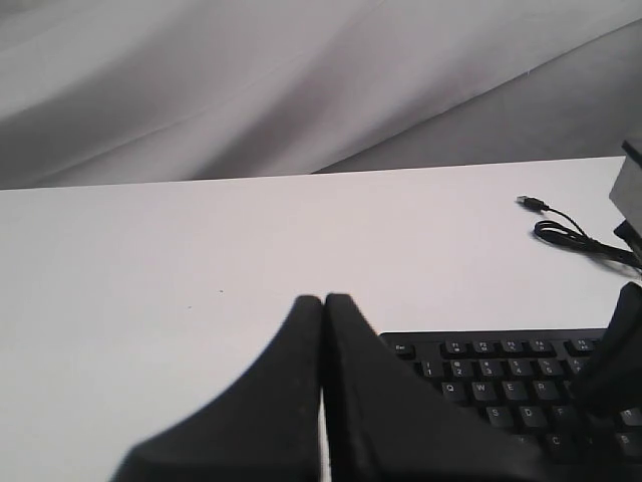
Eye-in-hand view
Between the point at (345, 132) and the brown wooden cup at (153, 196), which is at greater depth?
Brown wooden cup not found.
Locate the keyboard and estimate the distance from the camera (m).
(502, 377), 0.327 meters
